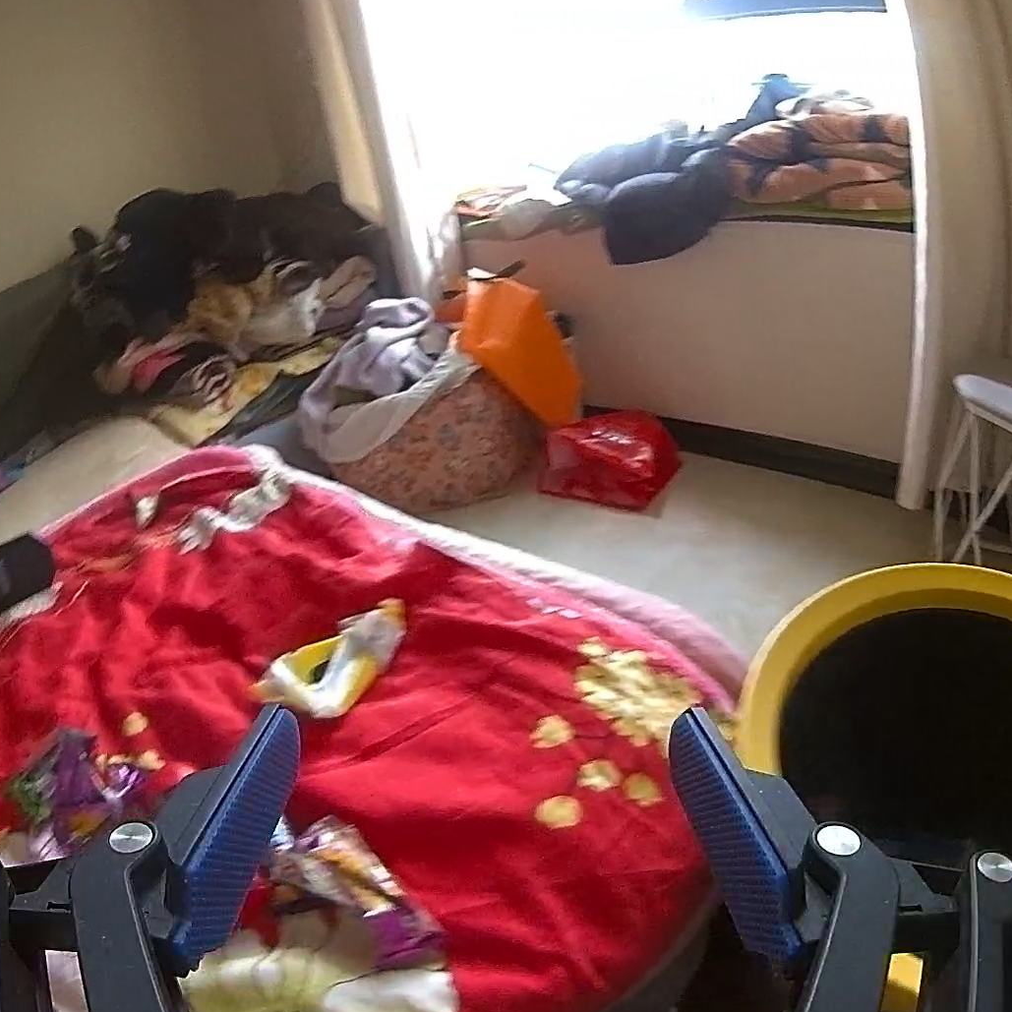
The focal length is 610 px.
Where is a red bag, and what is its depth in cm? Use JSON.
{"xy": [608, 458], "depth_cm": 144.9}
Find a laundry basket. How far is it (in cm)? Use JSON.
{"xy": [431, 429], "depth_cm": 146.8}
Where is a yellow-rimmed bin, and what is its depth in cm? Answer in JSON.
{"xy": [972, 793], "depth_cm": 29.8}
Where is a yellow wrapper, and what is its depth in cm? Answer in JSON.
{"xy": [337, 665], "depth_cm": 33.5}
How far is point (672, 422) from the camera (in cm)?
159.8
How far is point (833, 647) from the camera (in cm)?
29.2
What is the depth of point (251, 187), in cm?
211.5
